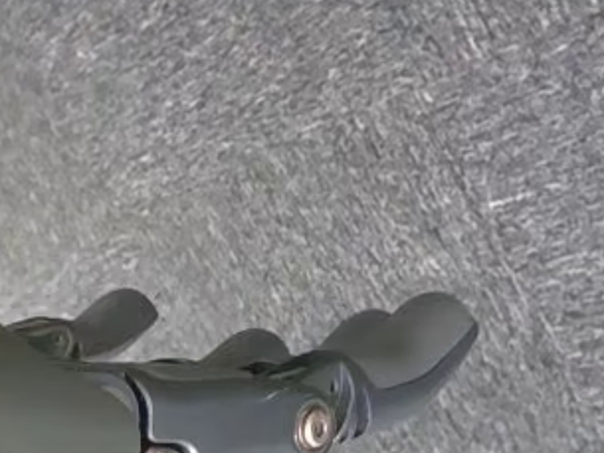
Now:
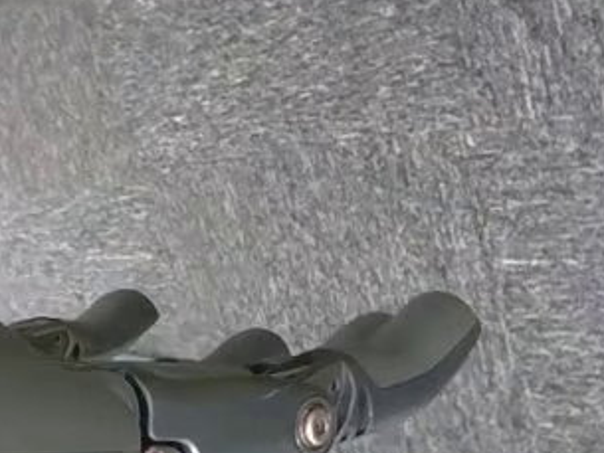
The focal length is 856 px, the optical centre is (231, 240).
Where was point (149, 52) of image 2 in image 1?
[102, 101]
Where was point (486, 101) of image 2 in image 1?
[432, 55]
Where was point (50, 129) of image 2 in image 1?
[24, 205]
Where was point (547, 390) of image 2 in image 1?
[566, 319]
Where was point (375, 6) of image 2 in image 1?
out of view
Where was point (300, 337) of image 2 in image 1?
[314, 339]
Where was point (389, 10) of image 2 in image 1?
out of view
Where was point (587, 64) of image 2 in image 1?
out of view
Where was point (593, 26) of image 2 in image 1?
out of view
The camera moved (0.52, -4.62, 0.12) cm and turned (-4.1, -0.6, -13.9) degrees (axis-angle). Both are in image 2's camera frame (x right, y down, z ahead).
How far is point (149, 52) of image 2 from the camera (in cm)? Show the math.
In image 1: (102, 101)
Lens distortion: small
Without the rotation = (102, 101) rotated by (4.1, 0.6, 13.9) degrees = (154, 12)
Parallax in y = 12 - 52 = -40 px
Pixels from centre = 12 - 240 = -228 px
Depth = (focal length * move down - pixels from centre * move ahead) / parallax = (856 * (-4.62) - (-228) * 0.12) / (-40) = (-3954.72 - (-27.36)) / (-40) = -3927.36 / (-40) = 98.2 cm
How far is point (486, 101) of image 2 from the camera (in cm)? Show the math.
In image 1: (432, 55)
Lens distortion: small
Without the rotation = (432, 55) rotated by (4.1, 0.6, 13.9) degrees = (492, 46)
Parallax in y = 46 - 101 = -55 px
Pixels from centre = 46 - 240 = -194 px
Depth = (focal length * move down - pixels from centre * move ahead) / parallax = (856 * (-4.62) - (-194) * 0.12) / (-55) = (-3954.72 - (-23.28)) / (-55) = -3931.44 / (-55) = 71.5 cm
